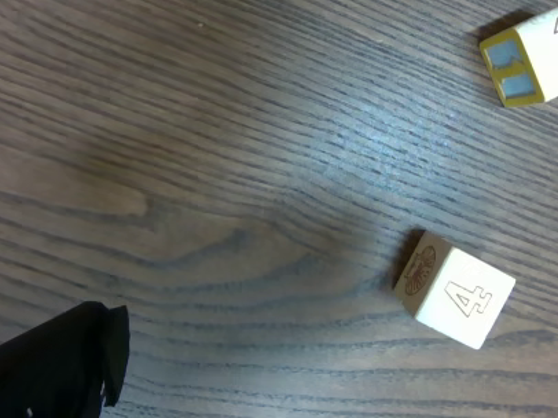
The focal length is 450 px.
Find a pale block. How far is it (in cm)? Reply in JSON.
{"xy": [454, 289], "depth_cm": 16.2}
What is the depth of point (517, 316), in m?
0.200
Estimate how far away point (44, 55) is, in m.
0.165
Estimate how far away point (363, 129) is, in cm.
18.4
